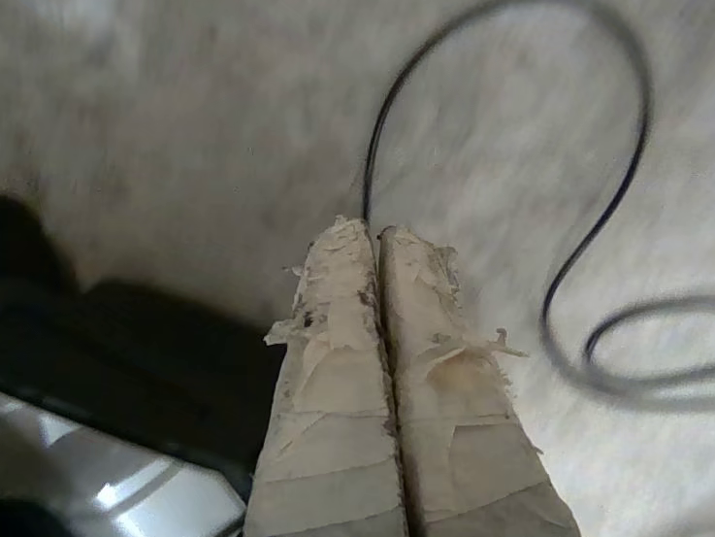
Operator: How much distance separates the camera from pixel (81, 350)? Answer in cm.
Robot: 33.2
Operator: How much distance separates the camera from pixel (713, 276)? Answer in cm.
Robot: 53.5
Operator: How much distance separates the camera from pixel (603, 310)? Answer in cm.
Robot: 55.2
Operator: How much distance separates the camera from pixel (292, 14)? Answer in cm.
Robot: 43.5
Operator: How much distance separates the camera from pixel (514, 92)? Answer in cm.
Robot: 45.9
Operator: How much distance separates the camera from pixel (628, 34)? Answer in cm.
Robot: 43.8
